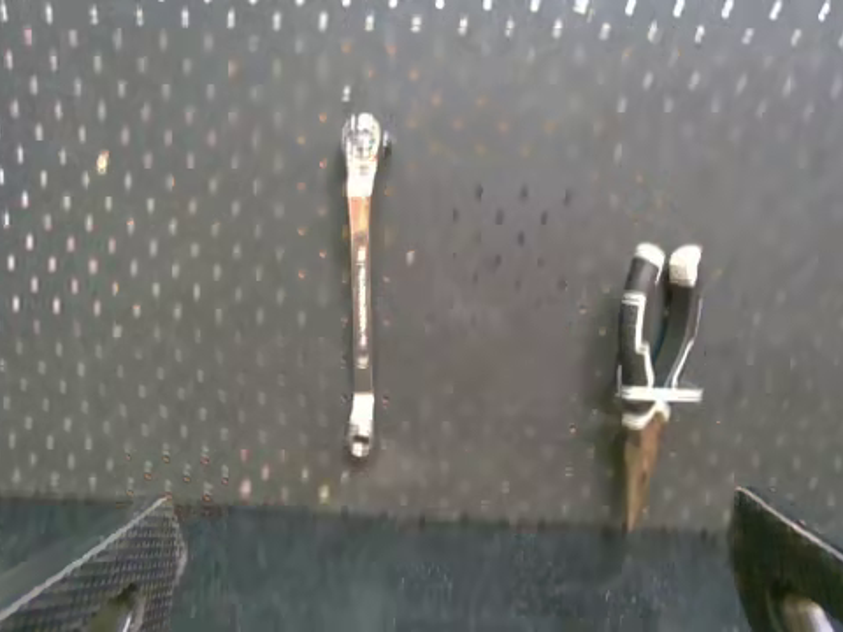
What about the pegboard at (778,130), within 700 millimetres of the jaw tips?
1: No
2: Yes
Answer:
2
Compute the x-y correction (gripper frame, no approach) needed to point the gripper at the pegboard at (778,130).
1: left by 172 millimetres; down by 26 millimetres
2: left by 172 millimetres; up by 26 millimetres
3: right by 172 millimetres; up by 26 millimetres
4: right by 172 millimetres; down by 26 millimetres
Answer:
3
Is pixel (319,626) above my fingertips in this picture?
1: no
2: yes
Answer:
1
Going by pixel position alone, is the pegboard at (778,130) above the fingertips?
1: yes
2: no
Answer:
1
